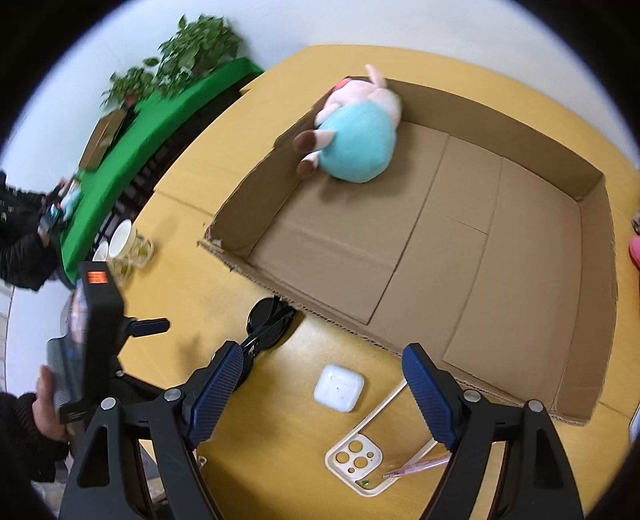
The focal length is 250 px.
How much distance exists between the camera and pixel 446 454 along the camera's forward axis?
0.597 ft

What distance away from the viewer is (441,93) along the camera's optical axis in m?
0.251

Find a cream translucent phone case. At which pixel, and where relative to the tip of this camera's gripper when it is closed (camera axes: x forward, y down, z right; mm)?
[356,456], offset (74, 149, 35)

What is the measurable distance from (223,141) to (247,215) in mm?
303

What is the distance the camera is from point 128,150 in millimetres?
664

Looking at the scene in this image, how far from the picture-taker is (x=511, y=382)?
187mm

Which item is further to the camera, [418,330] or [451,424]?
[418,330]

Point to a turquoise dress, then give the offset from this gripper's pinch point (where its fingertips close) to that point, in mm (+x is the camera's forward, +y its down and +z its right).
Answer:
(356, 132), offset (101, -191, 36)

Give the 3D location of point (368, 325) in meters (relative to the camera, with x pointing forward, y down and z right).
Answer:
(0.247, 0.050, 0.048)

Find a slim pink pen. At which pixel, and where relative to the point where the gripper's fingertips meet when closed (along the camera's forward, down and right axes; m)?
[416,467], offset (0.050, 0.156, 0.095)

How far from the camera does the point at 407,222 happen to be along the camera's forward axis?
27.6 cm

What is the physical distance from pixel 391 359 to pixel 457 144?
332 millimetres

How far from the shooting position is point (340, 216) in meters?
0.298

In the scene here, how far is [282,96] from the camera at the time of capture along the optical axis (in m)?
0.470

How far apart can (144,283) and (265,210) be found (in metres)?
0.267

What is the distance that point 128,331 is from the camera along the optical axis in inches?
7.64

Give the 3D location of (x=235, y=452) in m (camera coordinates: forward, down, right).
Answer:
(0.228, 0.213, -0.105)

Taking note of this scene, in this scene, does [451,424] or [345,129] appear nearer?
[451,424]

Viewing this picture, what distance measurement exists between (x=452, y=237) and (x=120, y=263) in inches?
21.11

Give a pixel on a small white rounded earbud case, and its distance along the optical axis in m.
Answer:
(339, 387), 0.219 m

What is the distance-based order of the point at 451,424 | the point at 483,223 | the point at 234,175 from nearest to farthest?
the point at 451,424 → the point at 483,223 → the point at 234,175
